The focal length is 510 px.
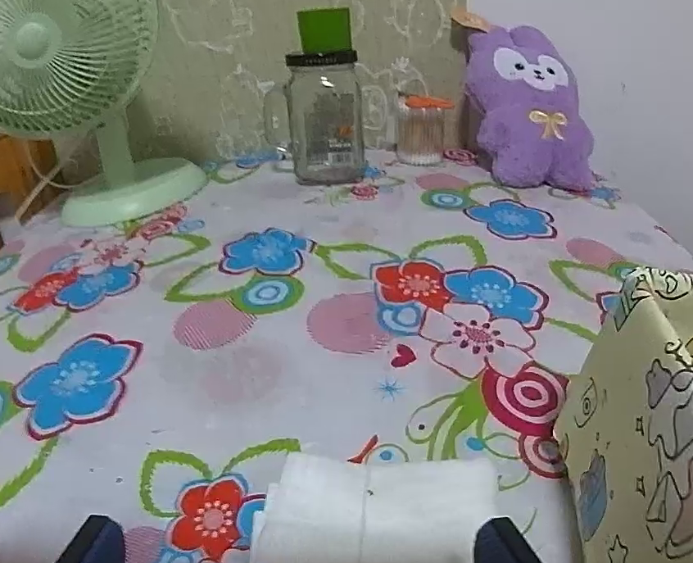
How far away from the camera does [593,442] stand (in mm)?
166

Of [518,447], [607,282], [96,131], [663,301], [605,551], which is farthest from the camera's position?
[96,131]

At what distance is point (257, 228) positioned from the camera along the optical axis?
0.439 metres

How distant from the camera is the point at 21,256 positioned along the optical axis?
0.443m

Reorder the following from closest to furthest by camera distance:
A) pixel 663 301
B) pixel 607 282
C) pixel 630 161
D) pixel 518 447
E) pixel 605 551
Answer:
1. pixel 605 551
2. pixel 663 301
3. pixel 518 447
4. pixel 607 282
5. pixel 630 161

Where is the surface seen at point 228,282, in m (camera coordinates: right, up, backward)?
(-0.085, 0.001, -0.358)

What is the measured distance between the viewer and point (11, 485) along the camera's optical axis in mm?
199

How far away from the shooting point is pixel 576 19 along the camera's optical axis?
1.841 feet

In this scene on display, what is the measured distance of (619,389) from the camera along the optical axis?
14.9 centimetres

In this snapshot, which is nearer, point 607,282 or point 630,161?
point 607,282

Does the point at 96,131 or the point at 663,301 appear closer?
the point at 663,301

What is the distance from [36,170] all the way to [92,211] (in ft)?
0.629

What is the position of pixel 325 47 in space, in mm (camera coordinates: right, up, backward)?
(-16, 236, -469)

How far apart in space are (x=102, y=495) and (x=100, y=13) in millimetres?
386

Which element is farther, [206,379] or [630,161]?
[630,161]

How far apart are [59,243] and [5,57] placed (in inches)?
8.06

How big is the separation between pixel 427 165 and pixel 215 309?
1.158 feet

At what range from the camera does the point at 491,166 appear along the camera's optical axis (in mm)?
588

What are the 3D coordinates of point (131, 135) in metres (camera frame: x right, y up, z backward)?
(-0.282, 0.210, -0.626)

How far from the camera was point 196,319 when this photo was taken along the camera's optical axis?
1.040 feet

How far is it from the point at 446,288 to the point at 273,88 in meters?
0.404

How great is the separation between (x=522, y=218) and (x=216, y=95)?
40.5cm

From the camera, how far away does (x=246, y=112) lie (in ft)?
2.052
